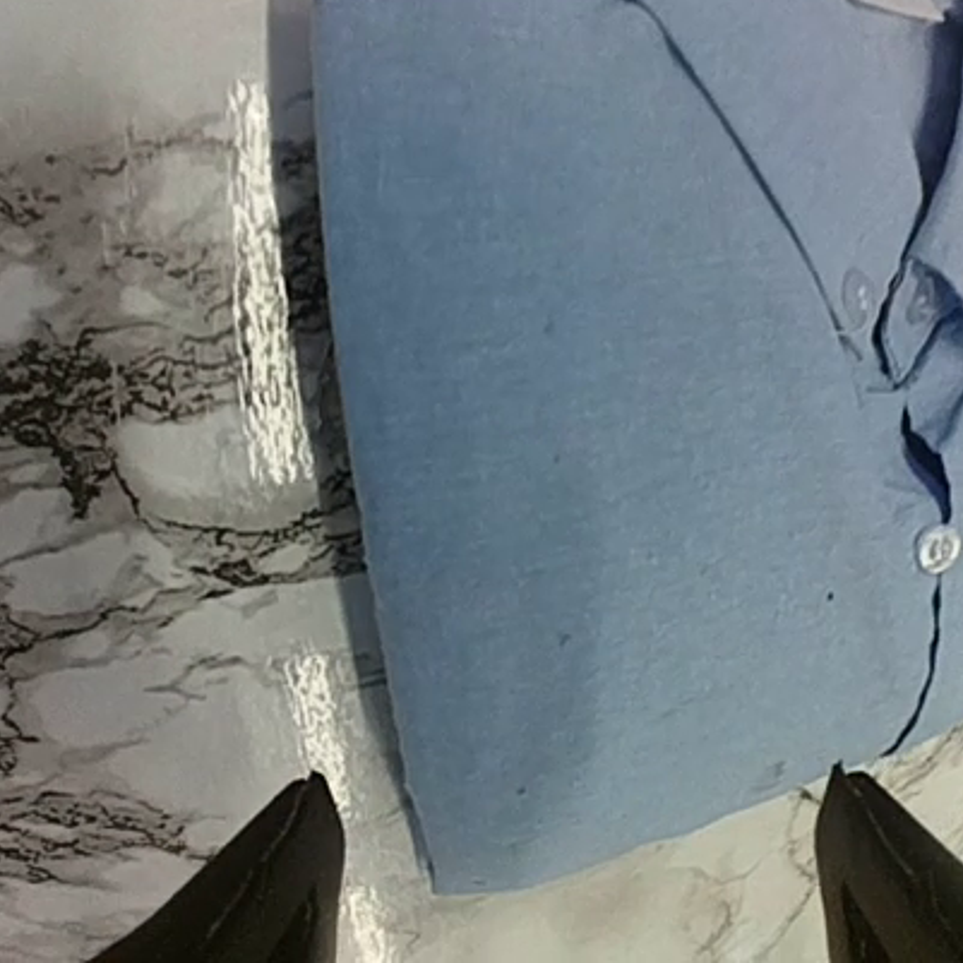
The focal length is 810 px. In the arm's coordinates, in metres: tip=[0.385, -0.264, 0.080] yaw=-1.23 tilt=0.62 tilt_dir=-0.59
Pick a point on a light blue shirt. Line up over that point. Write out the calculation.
Light blue shirt: pixel (726, 289)
Going straight down, the gripper lands at: (454, 701)
Gap right in the picture: about 0.050 m
Gap up in the picture: about 0.068 m
Picture right, in the arm's axes = (cos(yaw), sin(yaw)) = (cos(-1.23), sin(-1.23)) = (0.334, -0.942)
Picture up, in the arm's axes = (-sin(yaw), cos(yaw)) = (0.942, 0.334)
Move = gap right * picture right + gap up * picture up = 0.050 * (0.334, -0.942) + 0.068 * (0.942, 0.334) = (0.081, -0.024) m
Goal = tip + move = (0.385, -0.264) + (0.081, -0.024) = (0.466, -0.288) m
Distance to move = sqrt(0.081^2 + (-0.024)^2) = 0.084 m
Lined up before the move (within 0.02 m)? 0.084 >= 0.02, so no
